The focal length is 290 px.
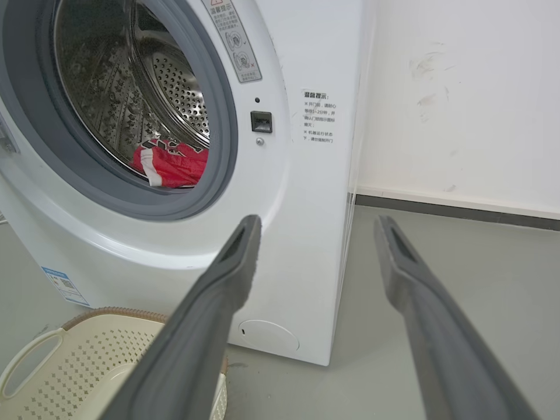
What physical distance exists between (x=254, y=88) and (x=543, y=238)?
1.005m

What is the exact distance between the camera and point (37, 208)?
504 millimetres

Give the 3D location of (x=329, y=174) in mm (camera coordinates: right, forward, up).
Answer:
(52, 298, 38)

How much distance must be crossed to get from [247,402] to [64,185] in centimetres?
48.7

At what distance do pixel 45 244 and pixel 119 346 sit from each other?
236 mm

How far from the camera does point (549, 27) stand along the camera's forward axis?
0.556 meters

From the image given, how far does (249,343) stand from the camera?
1.861 ft

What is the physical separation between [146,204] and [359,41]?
1.219 ft

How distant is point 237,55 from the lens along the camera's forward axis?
0.915ft

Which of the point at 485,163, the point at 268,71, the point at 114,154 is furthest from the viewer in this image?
the point at 485,163

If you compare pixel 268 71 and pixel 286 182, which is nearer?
pixel 268 71

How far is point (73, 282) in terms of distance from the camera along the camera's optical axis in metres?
0.631

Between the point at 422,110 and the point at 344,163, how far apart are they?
0.633 m

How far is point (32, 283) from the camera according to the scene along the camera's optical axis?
80.7 centimetres

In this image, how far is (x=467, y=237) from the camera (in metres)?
0.829

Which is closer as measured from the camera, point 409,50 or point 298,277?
point 298,277

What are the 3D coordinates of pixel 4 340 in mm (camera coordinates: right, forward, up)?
(-614, 671, -292)

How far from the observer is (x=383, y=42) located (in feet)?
2.314

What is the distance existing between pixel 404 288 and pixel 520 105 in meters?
0.887

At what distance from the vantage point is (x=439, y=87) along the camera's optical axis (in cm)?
71.5

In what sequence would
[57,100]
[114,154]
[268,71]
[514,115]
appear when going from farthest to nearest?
[514,115]
[114,154]
[57,100]
[268,71]

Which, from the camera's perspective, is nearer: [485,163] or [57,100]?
[57,100]

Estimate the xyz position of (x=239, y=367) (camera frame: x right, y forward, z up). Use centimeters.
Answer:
(-8.1, 58.3, -31.6)
